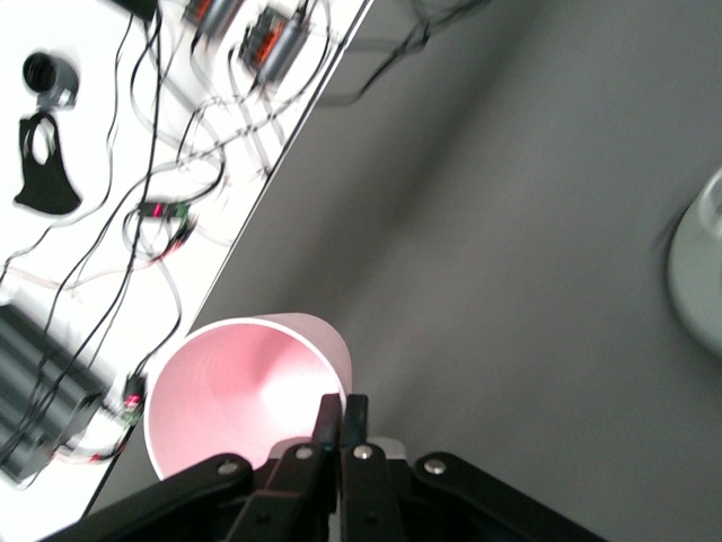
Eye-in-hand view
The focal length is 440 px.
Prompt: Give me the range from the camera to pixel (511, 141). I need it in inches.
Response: about 21.7 in

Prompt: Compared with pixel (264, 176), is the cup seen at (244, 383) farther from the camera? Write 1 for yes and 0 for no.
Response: 0

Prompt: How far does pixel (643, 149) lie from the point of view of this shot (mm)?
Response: about 519 mm

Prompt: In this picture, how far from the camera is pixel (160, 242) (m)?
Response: about 0.686 m

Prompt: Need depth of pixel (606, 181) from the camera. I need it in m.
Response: about 0.532 m

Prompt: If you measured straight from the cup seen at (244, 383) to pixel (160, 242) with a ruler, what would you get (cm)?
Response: about 55.3 cm

